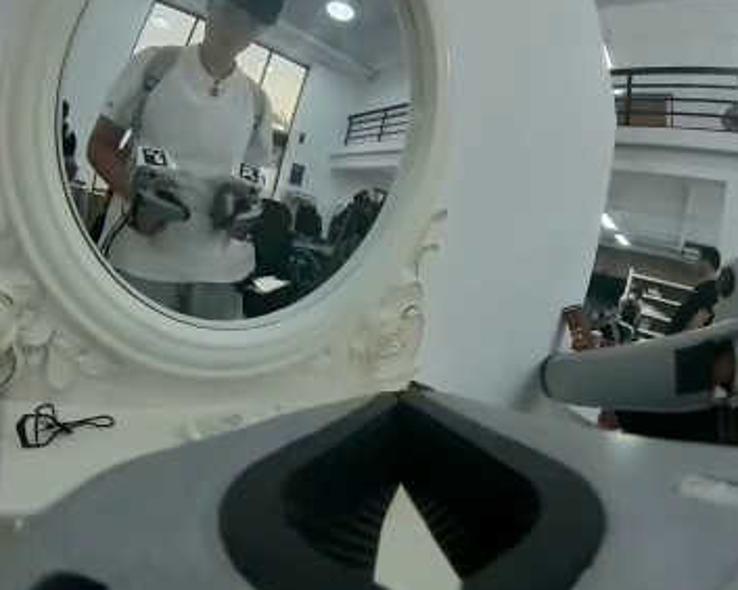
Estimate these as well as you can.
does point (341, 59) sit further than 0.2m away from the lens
Yes.
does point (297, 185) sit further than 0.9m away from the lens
No.
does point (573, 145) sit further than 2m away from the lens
No.
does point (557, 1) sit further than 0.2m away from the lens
Yes.
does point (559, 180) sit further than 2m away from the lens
No.
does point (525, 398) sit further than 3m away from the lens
No.
